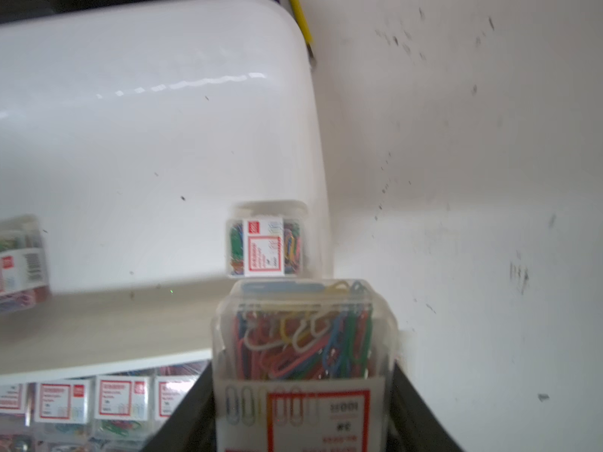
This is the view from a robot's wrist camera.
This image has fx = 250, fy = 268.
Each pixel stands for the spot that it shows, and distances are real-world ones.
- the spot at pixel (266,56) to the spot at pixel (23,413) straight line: 36.6 centimeters
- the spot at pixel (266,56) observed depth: 22.6 centimeters
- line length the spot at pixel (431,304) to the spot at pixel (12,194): 43.2 centimeters
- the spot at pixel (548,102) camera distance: 26.4 centimeters
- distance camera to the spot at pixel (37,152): 25.3 centimeters
